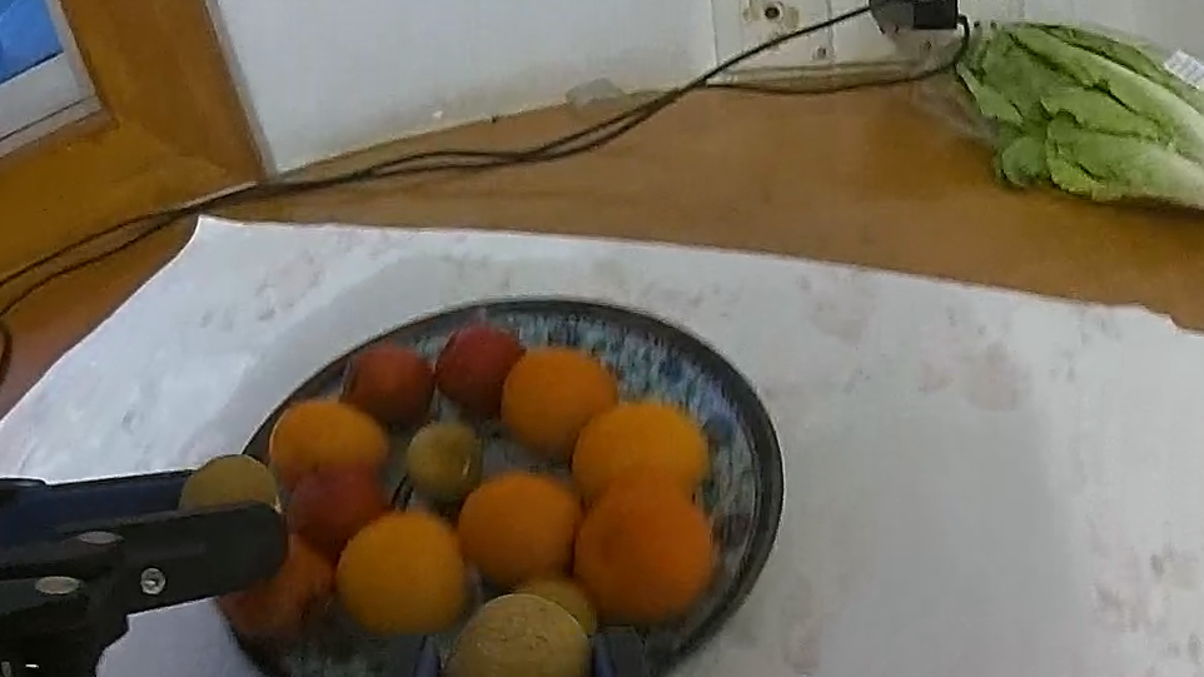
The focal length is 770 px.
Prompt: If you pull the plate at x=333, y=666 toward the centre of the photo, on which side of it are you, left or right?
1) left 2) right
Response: 2)

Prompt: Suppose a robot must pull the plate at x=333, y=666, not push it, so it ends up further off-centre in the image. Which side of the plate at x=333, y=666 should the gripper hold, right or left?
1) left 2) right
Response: 1)

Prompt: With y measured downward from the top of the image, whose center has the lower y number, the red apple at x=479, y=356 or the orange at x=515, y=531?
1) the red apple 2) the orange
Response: 1)

